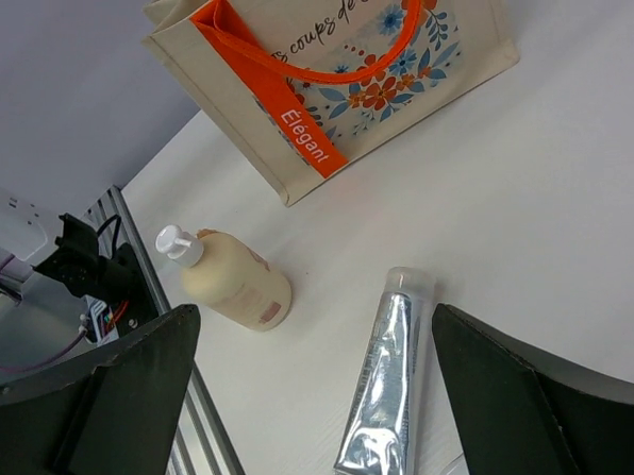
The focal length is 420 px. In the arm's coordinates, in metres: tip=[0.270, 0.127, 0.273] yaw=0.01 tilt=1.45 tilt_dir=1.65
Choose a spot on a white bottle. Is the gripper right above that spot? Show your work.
White bottle: at (226, 276)
Where the gripper would land: (462, 430)
Error right in the picture ≈ -0.181 m
Error up in the picture ≈ 0.142 m
Picture right, in the arm's axes = (cos(yaw), sin(yaw)) = (cos(0.01), sin(0.01)) = (1.000, 0.010)
Picture up, in the arm's axes = (-sin(yaw), cos(yaw)) = (-0.010, 1.000)
Move = error right * picture right + error up * picture up = -0.181 * (1.000, 0.010) + 0.142 * (-0.010, 1.000) = (-0.182, 0.140) m
Target = tip + move = (0.270, 0.127) + (-0.182, 0.140) = (0.088, 0.267) m
Distance to move = sqrt((-0.182)^2 + 0.140^2) = 0.230 m
Lined up (within 0.02 m)? 0.230 >= 0.02, so no
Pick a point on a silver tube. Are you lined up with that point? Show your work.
Silver tube: at (374, 459)
Where the gripper would land: (462, 430)
Error right in the picture ≈ -0.075 m
Error up in the picture ≈ -0.019 m
Picture right, in the arm's axes = (cos(yaw), sin(yaw)) = (cos(0.01), sin(0.01)) = (1.000, 0.010)
Picture up, in the arm's axes = (-sin(yaw), cos(yaw)) = (-0.010, 1.000)
Move = error right * picture right + error up * picture up = -0.075 * (1.000, 0.010) + (-0.019) * (-0.010, 1.000) = (-0.075, -0.020) m
Target = tip + move = (0.270, 0.127) + (-0.075, -0.020) = (0.195, 0.107) m
Distance to move = sqrt((-0.075)^2 + (-0.020)^2) = 0.078 m
Lined up (within 0.02 m)? 0.078 >= 0.02, so no
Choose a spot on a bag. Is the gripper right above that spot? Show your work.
Bag: at (266, 103)
Where the gripper would land: (462, 430)
Error right in the picture ≈ -0.120 m
Error up in the picture ≈ 0.322 m
Picture right, in the arm's axes = (cos(yaw), sin(yaw)) = (cos(0.01), sin(0.01)) = (1.000, 0.010)
Picture up, in the arm's axes = (-sin(yaw), cos(yaw)) = (-0.010, 1.000)
Move = error right * picture right + error up * picture up = -0.120 * (1.000, 0.010) + 0.322 * (-0.010, 1.000) = (-0.123, 0.321) m
Target = tip + move = (0.270, 0.127) + (-0.123, 0.321) = (0.147, 0.448) m
Distance to move = sqrt((-0.123)^2 + 0.321^2) = 0.344 m
Lined up (within 0.02 m)? 0.344 >= 0.02, so no
